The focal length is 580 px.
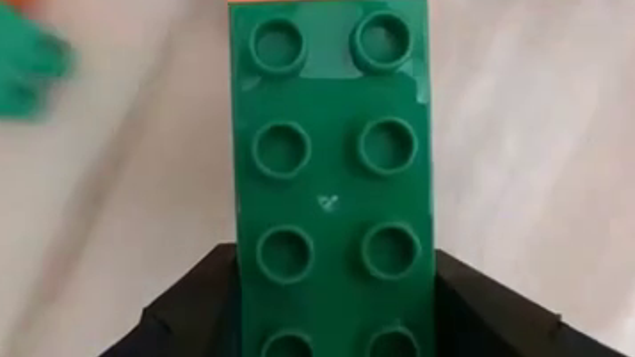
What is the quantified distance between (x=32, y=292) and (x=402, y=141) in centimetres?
15.5

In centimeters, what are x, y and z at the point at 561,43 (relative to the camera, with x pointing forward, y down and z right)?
(20.5, -4.8, 8.5)

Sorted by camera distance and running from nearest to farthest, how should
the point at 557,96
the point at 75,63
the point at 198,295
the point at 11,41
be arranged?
the point at 198,295
the point at 11,41
the point at 75,63
the point at 557,96

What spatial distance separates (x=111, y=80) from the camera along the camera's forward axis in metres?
0.187

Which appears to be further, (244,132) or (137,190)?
(137,190)

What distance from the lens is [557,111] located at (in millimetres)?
208

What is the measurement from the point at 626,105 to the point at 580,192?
0.035 meters

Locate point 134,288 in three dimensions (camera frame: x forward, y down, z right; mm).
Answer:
(195, 38, -63)

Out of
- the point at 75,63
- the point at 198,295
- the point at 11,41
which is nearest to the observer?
the point at 198,295

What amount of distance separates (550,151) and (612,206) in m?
0.032

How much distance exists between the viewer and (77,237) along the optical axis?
0.624ft

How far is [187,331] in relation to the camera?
6.9 centimetres

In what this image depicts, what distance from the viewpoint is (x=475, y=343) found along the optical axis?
0.260 ft

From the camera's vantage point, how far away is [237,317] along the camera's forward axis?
75 mm

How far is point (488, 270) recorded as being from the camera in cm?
21.1

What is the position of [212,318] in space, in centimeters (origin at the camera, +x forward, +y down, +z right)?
(7.3, 1.8, -1.3)

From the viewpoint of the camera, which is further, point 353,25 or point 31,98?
point 31,98

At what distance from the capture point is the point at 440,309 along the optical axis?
9.1 centimetres

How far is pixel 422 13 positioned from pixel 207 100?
0.374 ft

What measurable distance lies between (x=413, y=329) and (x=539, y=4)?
0.499 feet

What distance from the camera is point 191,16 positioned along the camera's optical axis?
188 mm

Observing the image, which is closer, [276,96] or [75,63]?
[276,96]
